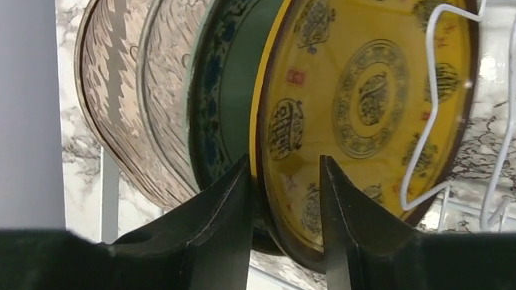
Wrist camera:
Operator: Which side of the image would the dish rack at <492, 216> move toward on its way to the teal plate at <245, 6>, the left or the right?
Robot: Left
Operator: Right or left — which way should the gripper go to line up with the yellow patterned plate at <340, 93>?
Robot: Right
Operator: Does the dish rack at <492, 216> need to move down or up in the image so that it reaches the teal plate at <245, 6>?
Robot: Up
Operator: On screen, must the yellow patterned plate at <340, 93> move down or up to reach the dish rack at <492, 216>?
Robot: Down
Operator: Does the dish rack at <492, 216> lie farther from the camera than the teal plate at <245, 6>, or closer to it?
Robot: Farther
